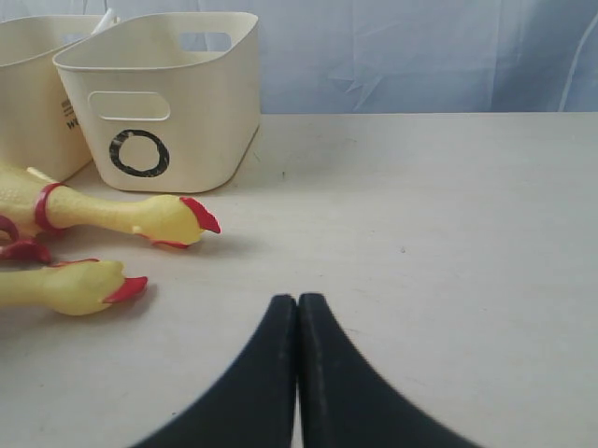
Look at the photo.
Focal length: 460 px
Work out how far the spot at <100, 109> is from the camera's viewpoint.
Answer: 17.8 inches.
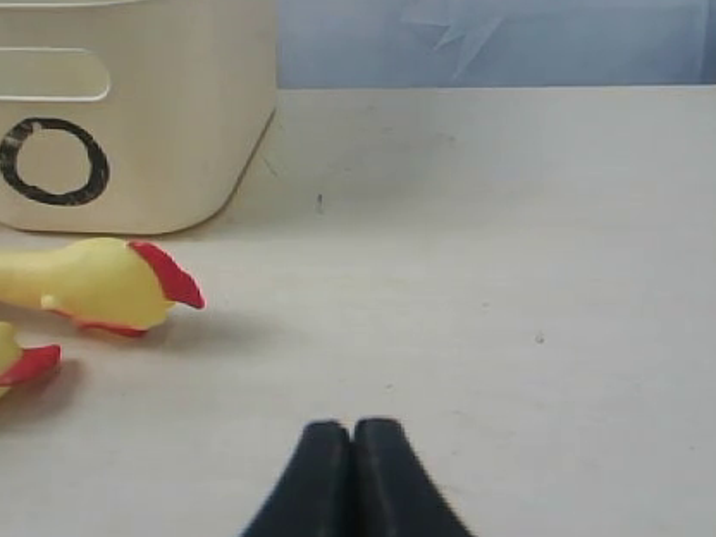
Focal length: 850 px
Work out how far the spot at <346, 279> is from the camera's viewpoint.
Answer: 18.3 inches.
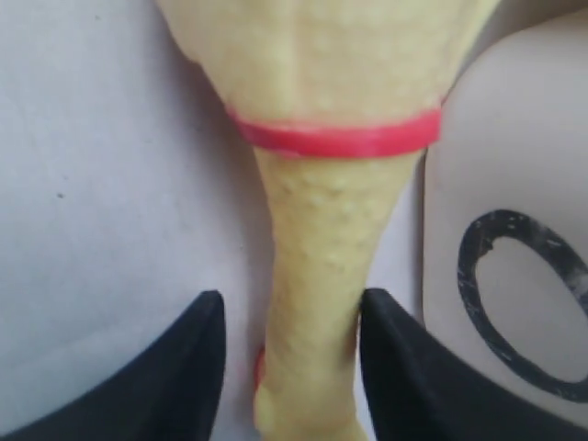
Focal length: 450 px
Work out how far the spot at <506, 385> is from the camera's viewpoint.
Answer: 6.8 inches.
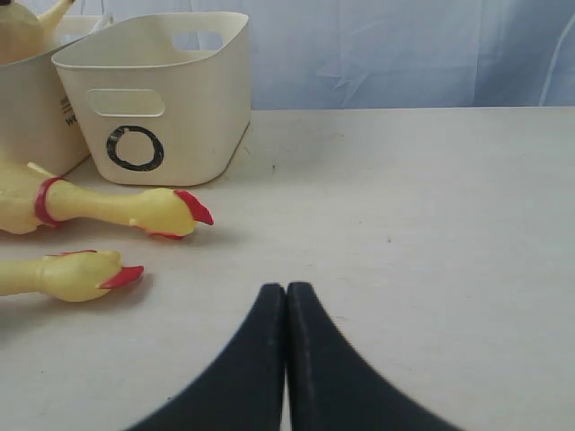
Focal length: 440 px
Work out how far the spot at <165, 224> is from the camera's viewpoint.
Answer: 15.8 inches.
